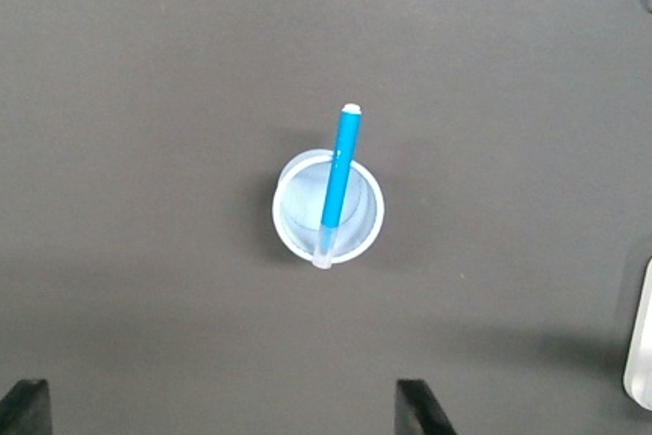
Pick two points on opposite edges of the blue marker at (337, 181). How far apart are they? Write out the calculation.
Real size ≈ 13.4 cm
Edges: (321, 268), (353, 104)
Size in the image = √((353 - 321)² + (268 - 104)²) = 167 px
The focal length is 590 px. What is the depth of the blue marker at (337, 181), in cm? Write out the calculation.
Depth = focal length · real size / size in the image = 590 · 13.4 / 167 = 47.3 cm
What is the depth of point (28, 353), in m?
0.624
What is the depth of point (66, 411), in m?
0.634
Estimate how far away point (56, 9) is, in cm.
56.0
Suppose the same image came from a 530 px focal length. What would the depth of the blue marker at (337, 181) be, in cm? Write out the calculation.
Depth = focal length · real size / size in the image = 530 · 13.4 / 167 = 42.5 cm
